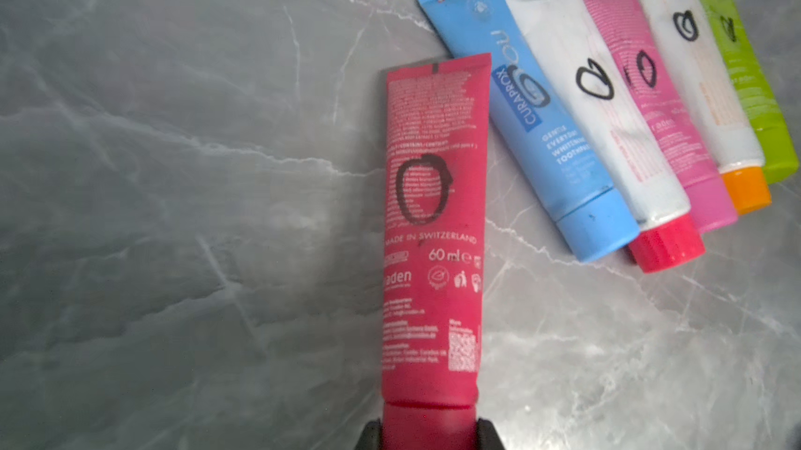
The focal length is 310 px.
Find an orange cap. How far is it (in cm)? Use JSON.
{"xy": [745, 181], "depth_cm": 16.2}
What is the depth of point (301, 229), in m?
0.127
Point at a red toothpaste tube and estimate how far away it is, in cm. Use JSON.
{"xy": [438, 96], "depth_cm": 11.0}
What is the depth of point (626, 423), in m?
0.150
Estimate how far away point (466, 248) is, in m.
0.097
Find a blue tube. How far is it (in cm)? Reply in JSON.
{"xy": [466, 8], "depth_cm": 15.1}
